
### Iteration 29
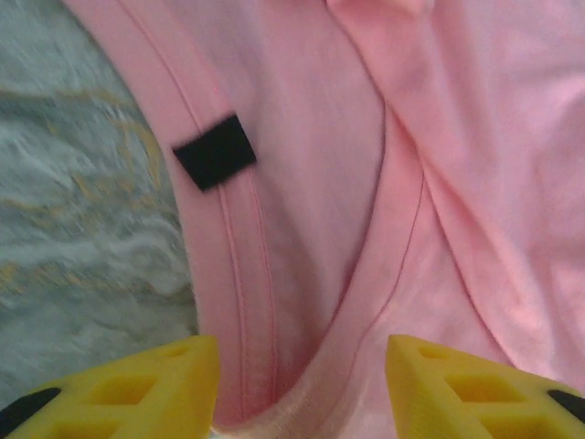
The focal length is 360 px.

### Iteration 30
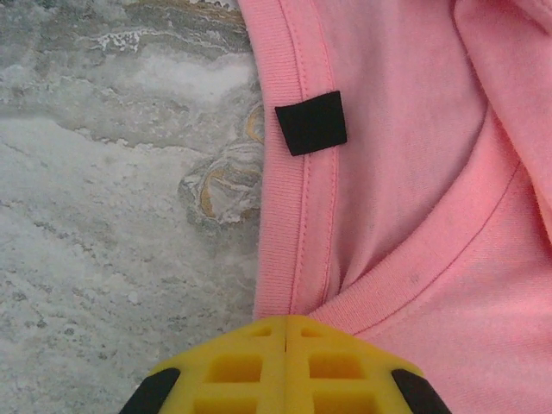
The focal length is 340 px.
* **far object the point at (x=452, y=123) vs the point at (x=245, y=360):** the point at (x=452, y=123)
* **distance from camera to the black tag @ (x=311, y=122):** 0.10 m
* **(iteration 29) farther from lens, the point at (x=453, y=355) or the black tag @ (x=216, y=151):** the black tag @ (x=216, y=151)
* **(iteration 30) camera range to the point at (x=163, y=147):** 0.10 m
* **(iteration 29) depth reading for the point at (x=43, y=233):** 0.09 m
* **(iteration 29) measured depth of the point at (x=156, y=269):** 0.10 m
